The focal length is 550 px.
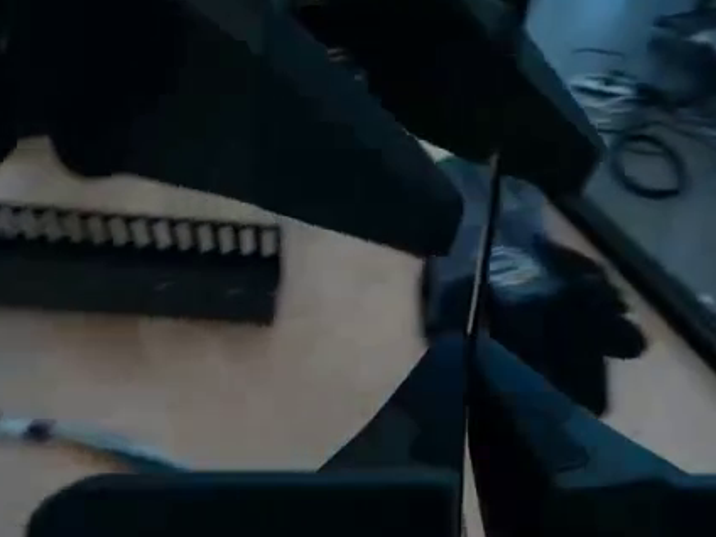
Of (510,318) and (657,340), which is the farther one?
(657,340)

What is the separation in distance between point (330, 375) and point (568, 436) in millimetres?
304

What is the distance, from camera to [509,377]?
83 millimetres

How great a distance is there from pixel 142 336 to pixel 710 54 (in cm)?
254.4

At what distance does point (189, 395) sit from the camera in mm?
345

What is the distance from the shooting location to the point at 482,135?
113 mm

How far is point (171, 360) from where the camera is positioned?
1.179 feet

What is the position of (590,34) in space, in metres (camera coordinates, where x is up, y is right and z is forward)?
(1.103, 1.094, 2.476)

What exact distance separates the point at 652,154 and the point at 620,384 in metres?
1.891

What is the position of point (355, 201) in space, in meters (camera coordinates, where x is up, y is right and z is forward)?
(0.010, 0.000, 0.085)

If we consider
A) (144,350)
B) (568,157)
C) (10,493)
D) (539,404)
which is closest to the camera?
(539,404)

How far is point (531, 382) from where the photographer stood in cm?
8.0

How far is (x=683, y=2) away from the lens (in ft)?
9.186

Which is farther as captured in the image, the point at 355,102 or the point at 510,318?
the point at 510,318

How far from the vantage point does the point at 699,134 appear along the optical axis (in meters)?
2.063

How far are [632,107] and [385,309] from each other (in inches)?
85.69

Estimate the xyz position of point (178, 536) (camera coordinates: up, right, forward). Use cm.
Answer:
(-1.8, -1.2, 3.7)

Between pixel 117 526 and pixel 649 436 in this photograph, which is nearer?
pixel 117 526

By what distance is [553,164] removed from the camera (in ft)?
0.329

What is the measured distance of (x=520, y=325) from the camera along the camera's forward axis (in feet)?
1.091

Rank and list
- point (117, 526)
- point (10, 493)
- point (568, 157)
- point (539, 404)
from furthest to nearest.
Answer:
point (10, 493) → point (568, 157) → point (539, 404) → point (117, 526)

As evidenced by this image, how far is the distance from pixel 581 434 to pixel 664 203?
200.6cm

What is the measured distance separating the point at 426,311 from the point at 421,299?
0.016 metres
